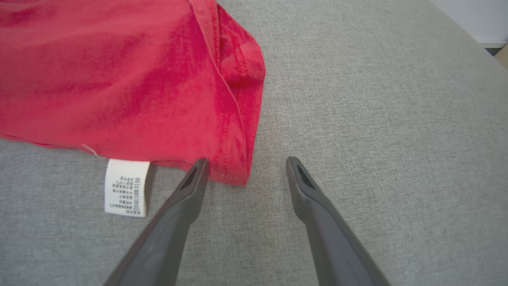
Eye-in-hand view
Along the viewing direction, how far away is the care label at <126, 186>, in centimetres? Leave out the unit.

11.5

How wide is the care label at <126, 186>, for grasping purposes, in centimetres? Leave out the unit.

2.6

